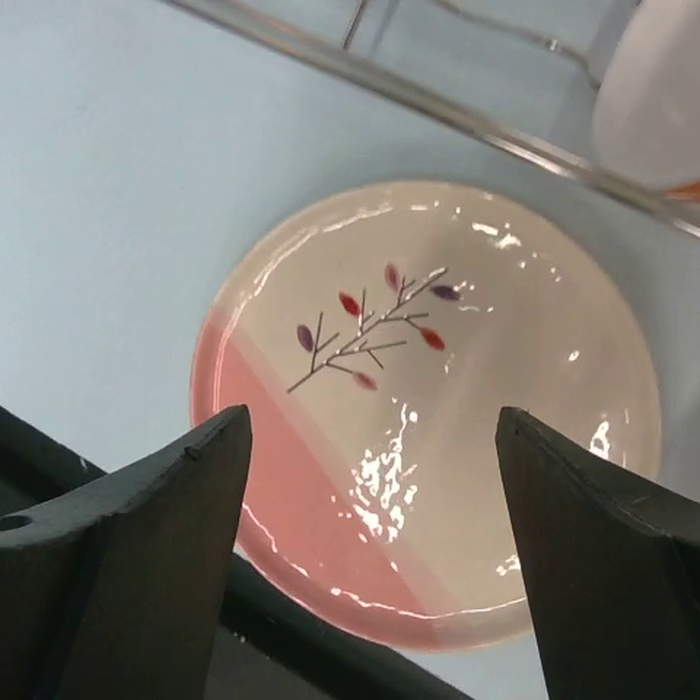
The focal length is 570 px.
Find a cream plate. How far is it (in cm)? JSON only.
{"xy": [404, 309], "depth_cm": 25.0}
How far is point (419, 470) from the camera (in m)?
0.259
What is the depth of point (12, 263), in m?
0.308
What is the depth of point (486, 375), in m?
0.245
